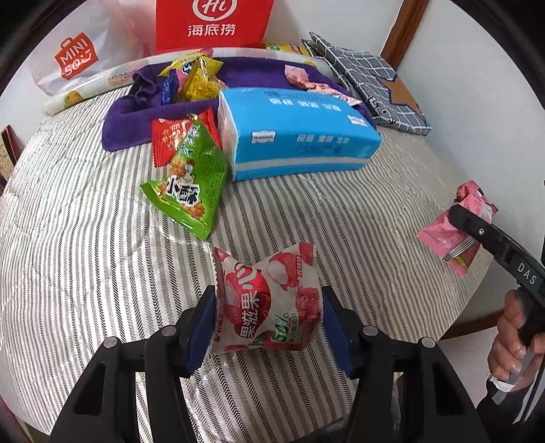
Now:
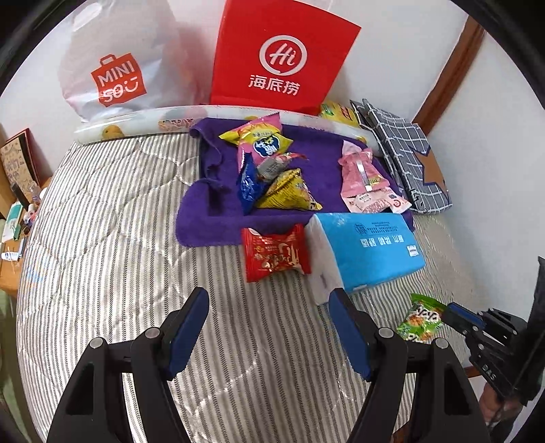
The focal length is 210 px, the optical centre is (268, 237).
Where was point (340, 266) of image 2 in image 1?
[236, 119]
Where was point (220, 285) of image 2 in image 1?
[129, 174]
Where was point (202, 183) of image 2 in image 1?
[127, 99]
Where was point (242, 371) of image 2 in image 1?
[130, 254]
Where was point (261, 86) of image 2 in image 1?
[199, 33]
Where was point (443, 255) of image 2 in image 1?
[424, 167]
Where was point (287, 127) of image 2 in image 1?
[224, 59]
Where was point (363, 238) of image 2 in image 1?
[273, 98]
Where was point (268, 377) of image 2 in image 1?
[158, 264]
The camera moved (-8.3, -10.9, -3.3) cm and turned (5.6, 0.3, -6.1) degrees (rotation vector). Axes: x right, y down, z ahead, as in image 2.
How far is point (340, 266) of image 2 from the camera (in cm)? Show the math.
Same point in image 1: (236, 119)
Lens distortion: too large to triangulate
Depth by eye ~ 18.3 cm
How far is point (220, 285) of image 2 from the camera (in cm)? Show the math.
Same point in image 1: (129, 174)
Lens distortion: too large to triangulate
Depth by eye ~ 20.5 cm
